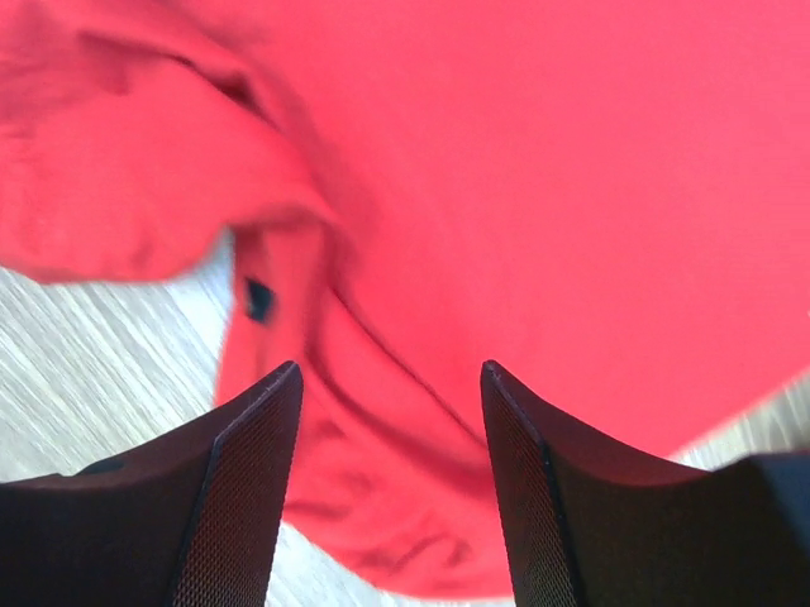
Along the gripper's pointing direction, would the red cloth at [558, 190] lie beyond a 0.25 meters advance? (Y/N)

N.

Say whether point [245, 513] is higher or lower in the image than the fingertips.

Lower.

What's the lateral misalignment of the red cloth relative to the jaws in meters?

Right: 0.078 meters.

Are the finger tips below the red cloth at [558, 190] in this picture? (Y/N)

Y.

